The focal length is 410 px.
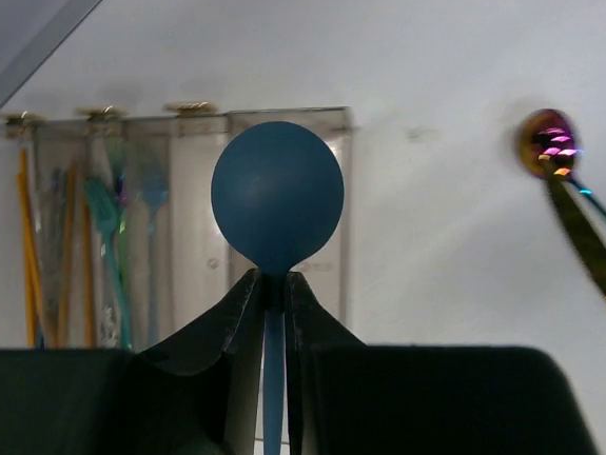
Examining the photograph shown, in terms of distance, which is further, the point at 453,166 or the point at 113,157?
the point at 113,157

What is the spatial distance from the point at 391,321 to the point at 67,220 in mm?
300

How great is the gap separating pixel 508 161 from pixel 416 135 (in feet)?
0.218

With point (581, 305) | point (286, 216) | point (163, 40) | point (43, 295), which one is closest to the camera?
point (286, 216)

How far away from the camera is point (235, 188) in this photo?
4.99 inches

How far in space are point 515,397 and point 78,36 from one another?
1.441ft

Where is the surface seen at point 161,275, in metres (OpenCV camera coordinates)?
(-0.124, 0.042, 0.356)

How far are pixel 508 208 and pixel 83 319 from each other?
375 mm

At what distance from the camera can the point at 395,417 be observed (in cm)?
3.0

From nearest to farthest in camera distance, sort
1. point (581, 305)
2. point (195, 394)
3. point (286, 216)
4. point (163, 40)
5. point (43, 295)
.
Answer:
point (195, 394)
point (286, 216)
point (581, 305)
point (163, 40)
point (43, 295)

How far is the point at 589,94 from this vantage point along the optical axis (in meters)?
0.282

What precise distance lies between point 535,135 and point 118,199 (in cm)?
33.1

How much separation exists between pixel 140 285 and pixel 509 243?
302mm

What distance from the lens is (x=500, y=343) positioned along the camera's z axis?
1.002ft

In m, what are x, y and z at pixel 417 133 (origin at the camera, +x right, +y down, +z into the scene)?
(0.085, -0.070, 0.307)

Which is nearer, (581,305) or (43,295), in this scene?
(581,305)

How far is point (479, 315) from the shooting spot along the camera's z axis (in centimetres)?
30.7

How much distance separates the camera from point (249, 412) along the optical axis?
0.108 m

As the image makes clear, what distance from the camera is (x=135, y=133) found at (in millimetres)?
336

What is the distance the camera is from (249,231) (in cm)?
12.8

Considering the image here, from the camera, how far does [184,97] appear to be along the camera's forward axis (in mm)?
344

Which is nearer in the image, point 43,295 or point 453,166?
point 453,166

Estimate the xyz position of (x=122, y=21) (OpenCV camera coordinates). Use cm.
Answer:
(-15.7, -18.0, 35.3)
